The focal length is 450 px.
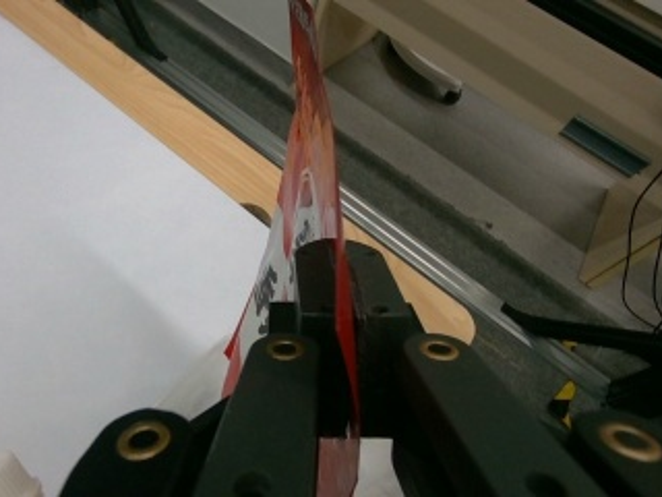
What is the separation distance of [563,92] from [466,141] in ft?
1.701

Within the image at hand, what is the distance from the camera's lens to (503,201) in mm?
1569

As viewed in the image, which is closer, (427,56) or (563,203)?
(427,56)

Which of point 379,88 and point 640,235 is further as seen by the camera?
point 379,88

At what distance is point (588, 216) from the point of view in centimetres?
166.3

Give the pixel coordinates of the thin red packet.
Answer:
(313, 195)

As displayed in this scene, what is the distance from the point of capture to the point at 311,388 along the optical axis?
0.208ft

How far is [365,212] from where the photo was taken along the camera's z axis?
52.61 inches

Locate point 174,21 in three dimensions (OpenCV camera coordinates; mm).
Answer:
(-580, -842, 1619)

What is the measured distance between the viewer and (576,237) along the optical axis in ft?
5.166

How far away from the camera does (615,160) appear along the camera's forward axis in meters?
1.218

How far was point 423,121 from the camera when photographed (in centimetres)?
168.9

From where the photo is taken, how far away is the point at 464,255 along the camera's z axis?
137.3cm

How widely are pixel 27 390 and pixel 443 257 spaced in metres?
1.182

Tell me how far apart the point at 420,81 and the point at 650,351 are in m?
1.231

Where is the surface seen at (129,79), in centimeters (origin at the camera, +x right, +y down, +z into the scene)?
(-24.1, -20.2, 51.8)

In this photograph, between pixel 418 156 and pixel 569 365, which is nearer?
pixel 569 365

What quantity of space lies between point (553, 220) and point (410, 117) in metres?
0.612
